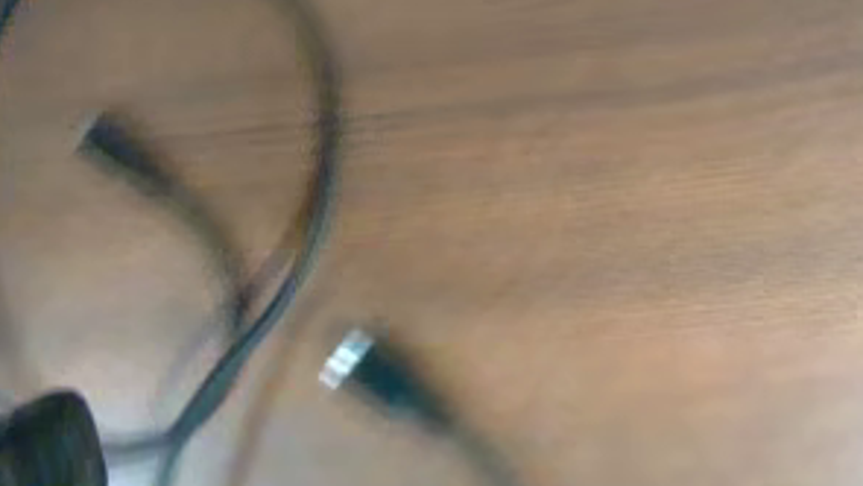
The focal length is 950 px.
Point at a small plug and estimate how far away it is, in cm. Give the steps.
Pixel: (364, 370)
Opposite edges: (333, 352), (442, 402)
Size in pixels = sqrt((442 - 333)^2 + (402 - 352)^2) = 120 px
True size ≈ 4.8 cm
Depth = focal length * true size / size in pixels = 950 * 4.8 / 120 = 38.0 cm
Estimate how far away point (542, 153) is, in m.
0.359
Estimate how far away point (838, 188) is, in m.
0.339
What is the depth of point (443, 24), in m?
0.367
